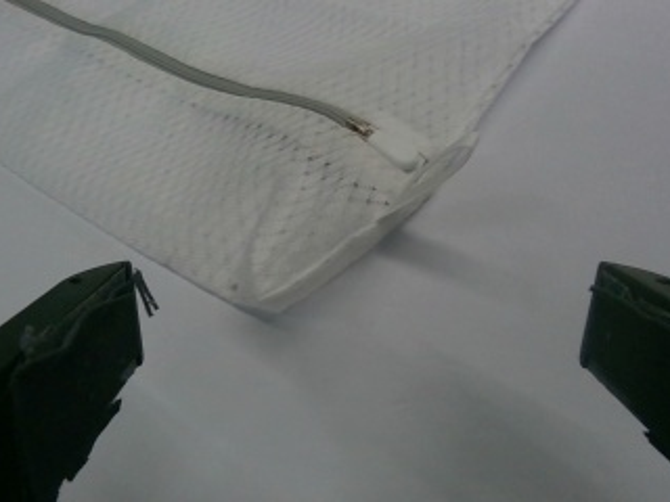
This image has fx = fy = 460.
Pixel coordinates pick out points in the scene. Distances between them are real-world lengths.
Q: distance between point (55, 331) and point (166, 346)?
8.5cm
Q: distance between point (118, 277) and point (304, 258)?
7.5cm
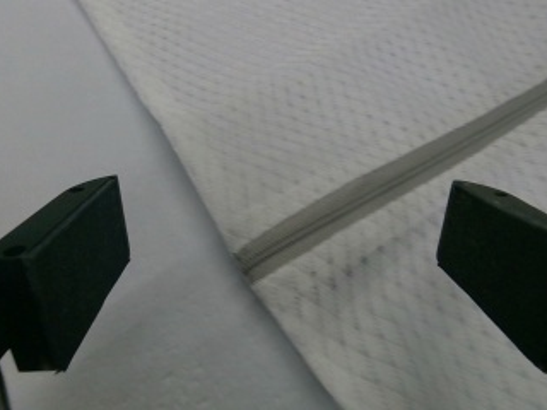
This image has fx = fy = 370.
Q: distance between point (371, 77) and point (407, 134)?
3.4cm
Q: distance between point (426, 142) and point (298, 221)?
6.4cm
